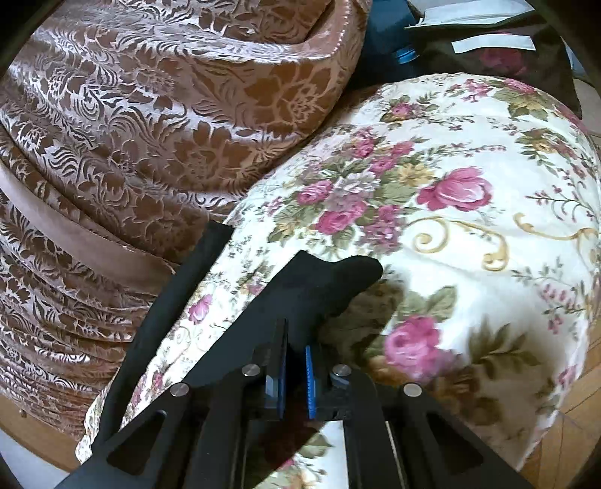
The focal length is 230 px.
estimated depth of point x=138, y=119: 13 inches
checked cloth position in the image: not visible
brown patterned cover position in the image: x=150, y=112
